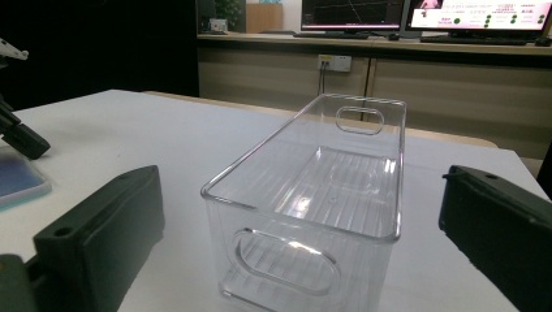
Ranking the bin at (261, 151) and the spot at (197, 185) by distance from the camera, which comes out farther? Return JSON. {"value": "spot at (197, 185)"}
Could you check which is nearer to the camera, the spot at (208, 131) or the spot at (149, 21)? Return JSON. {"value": "spot at (208, 131)"}
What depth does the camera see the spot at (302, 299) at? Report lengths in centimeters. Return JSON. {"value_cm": 16.3}
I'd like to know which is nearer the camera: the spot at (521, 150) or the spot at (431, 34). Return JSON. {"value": "spot at (521, 150)"}
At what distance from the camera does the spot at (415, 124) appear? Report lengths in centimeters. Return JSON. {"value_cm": 146.5}
